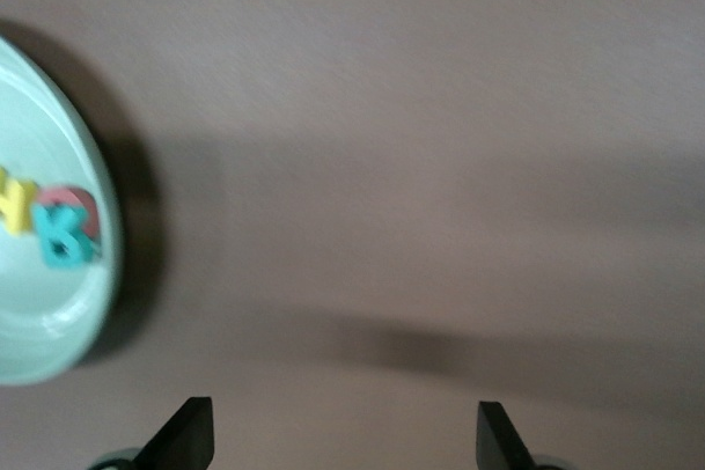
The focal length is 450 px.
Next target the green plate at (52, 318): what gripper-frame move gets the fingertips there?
left 176 mm, up 16 mm, forward 94 mm

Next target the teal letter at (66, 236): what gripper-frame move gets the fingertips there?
left 146 mm, up 65 mm, forward 67 mm

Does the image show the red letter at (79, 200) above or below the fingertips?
above

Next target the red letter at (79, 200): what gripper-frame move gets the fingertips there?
left 141 mm, up 83 mm, forward 71 mm

